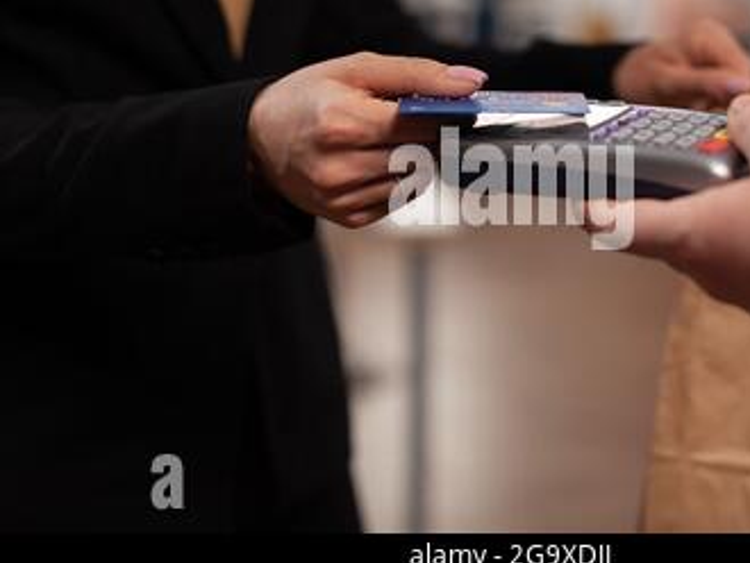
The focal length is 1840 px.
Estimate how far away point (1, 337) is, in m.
0.918
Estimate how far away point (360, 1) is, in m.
1.104
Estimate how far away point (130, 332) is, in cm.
93.9
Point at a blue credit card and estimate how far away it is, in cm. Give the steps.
Pixel: (498, 105)
Edges: (398, 105), (587, 103)
Apparent span = sqrt((587 - 398)^2 + (105 - 103)^2) = 189 px
True span ≈ 8.0 cm
Distance from the camera = focal length * true span / apparent span = 1840 * 8.0 / 189 = 77.9 cm
